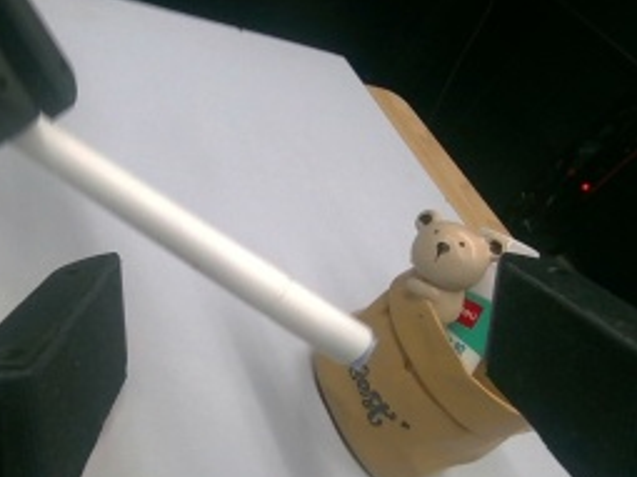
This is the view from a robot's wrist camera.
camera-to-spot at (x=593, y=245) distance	198.6cm.
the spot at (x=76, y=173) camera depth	14.5cm.
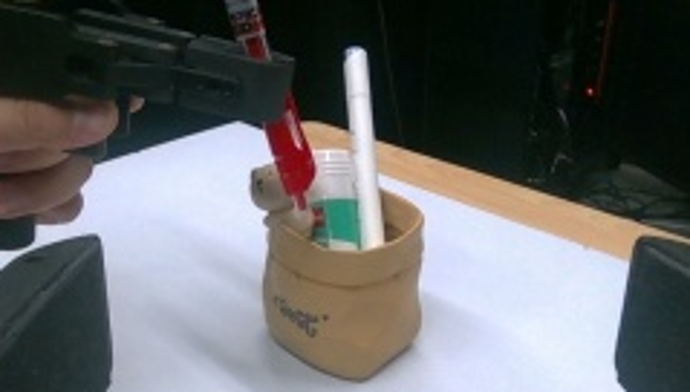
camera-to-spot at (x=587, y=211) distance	53.0cm.
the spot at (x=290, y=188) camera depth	26.5cm.
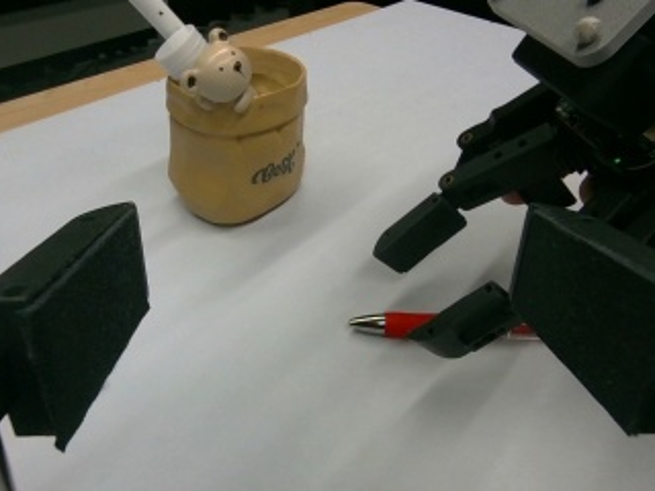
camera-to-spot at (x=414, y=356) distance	20.7cm.
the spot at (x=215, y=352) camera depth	20.2cm.
